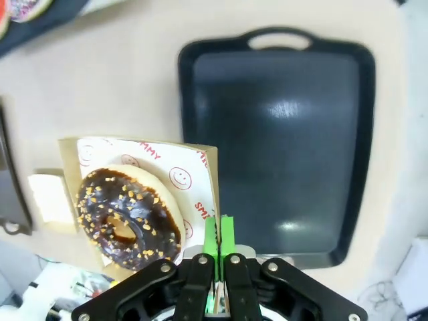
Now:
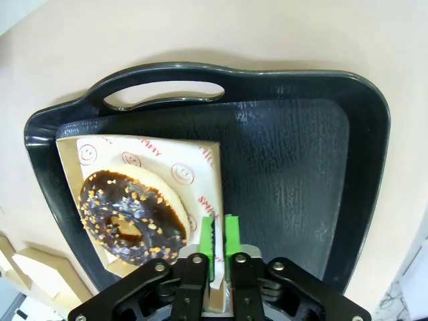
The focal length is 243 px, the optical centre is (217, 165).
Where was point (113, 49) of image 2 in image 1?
[249, 19]
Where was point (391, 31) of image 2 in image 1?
[373, 29]
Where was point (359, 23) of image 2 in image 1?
[360, 25]
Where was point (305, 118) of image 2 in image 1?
[338, 63]
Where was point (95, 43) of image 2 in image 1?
[238, 13]
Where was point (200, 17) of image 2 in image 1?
[295, 13]
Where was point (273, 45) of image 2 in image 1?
[325, 30]
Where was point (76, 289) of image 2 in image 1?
hidden
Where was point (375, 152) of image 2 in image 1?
[370, 76]
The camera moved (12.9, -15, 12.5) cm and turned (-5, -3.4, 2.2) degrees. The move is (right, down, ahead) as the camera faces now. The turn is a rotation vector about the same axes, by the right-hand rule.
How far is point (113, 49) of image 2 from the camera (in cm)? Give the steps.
In image 1: (249, 19)
Lens distortion: too large to triangulate
Depth by eye ≈ 15.1 cm
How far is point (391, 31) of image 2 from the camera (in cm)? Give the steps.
In image 1: (373, 29)
Lens distortion: too large to triangulate
Depth by eye ≈ 11.1 cm
